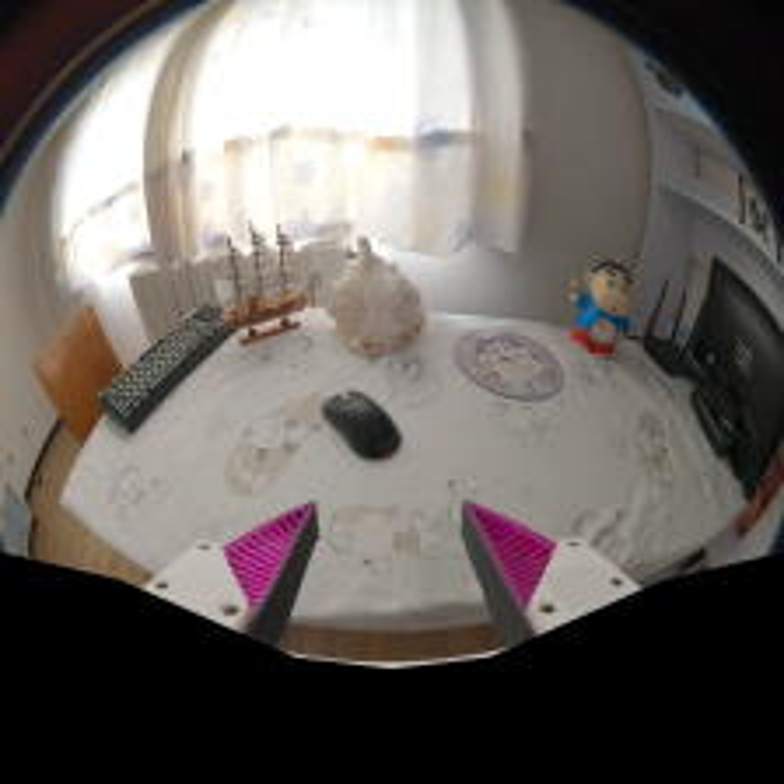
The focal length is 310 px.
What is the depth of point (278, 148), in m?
0.535
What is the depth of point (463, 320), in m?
0.665
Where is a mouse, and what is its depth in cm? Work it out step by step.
Location: (358, 418)
Edge pixels: (346, 441), (381, 406)
Size in the image = sqrt((381 - 346)^2 + (441 - 406)^2) = 49 px
Physical size: about 6.5 cm
Distance from the camera = focal length * physical size / size in the image = 310 * 6.5 / 49 = 41.1 cm
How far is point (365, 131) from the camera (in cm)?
53.2
